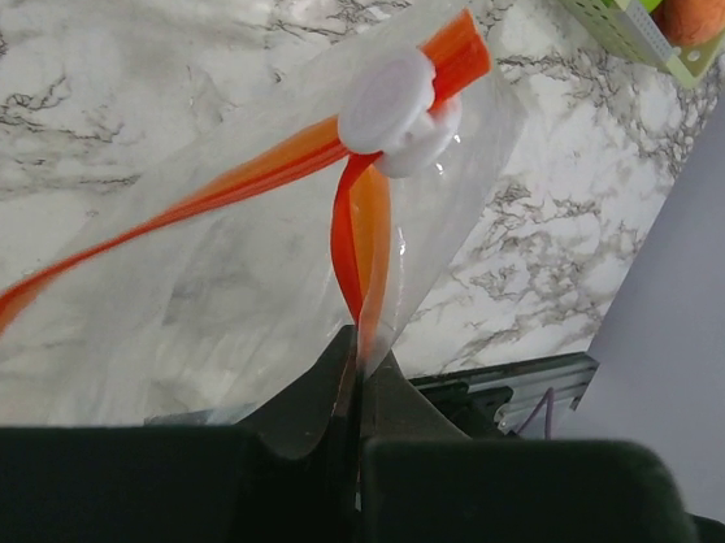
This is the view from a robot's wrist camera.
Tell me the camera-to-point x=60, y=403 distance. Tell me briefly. 12.5 inches or so.
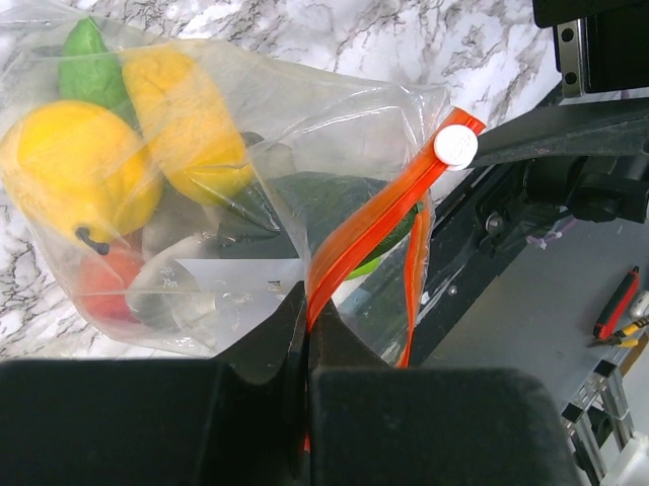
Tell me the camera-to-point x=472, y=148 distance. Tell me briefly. 5.8 inches or so.
